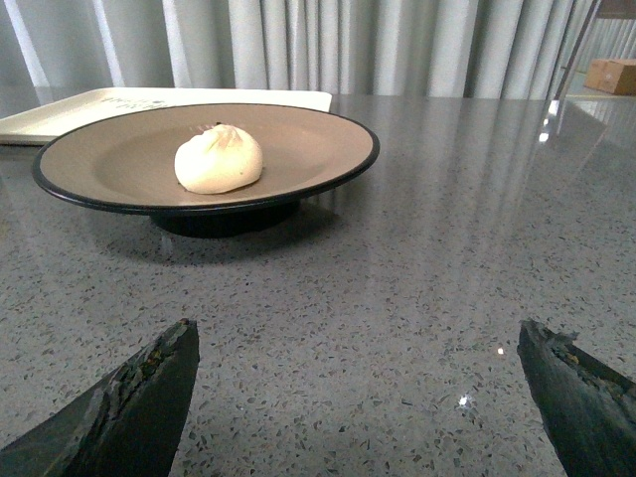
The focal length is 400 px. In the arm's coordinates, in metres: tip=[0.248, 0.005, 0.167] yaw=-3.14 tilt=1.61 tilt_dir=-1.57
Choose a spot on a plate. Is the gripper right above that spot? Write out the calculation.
Plate: pixel (111, 164)
Going straight down, the gripper lands at: (347, 471)
Gap right in the picture ≈ -0.156 m
Gap up in the picture ≈ 0.193 m
Picture right, in the arm's axes = (cos(yaw), sin(yaw)) = (cos(-3.14), sin(-3.14)) = (-1.000, -0.002)
Picture up, in the arm's axes = (-sin(yaw), cos(yaw)) = (0.002, -1.000)
Move = gap right * picture right + gap up * picture up = -0.156 * (-1.000, -0.002) + 0.193 * (0.002, -1.000) = (0.156, -0.193) m
New position = tip + move = (0.248, 0.005) + (0.156, -0.193) = (0.404, -0.188) m
Distance to move = sqrt(0.156^2 + (-0.193)^2) = 0.248 m
Lined up (within 0.02 m)? 0.248 >= 0.02, so no
